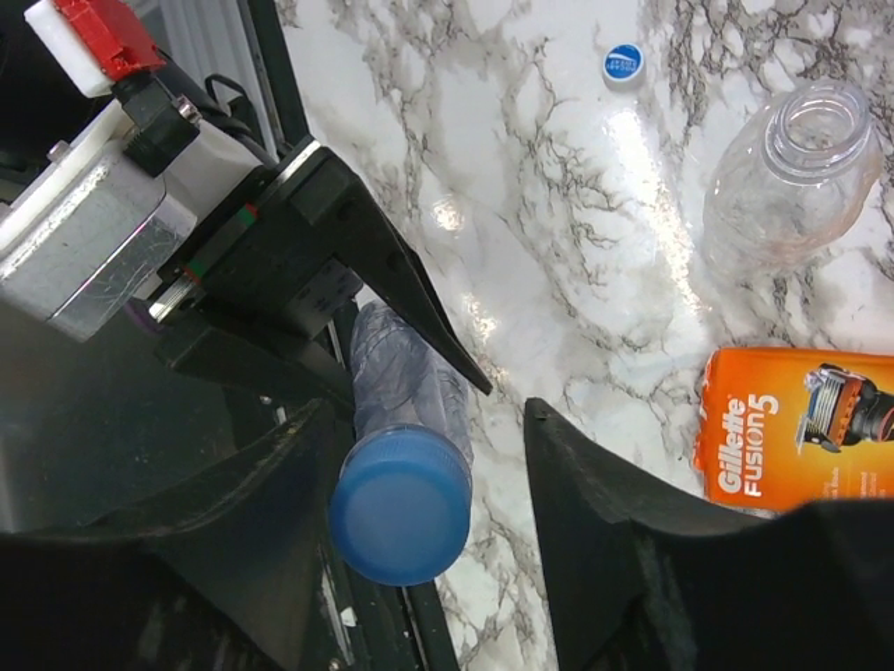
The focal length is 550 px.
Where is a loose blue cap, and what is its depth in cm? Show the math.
Pixel: (622, 62)
Opposite edges: (604, 67), (643, 67)
Span in pixels = 643 − 604 = 39 px
True span ≈ 2.7 cm
Depth = focal length × true span / span in pixels = 550 × 2.7 / 39 = 38.1 cm
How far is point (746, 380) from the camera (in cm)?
34.7
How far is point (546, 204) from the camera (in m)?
0.42
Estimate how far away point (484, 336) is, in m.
0.43
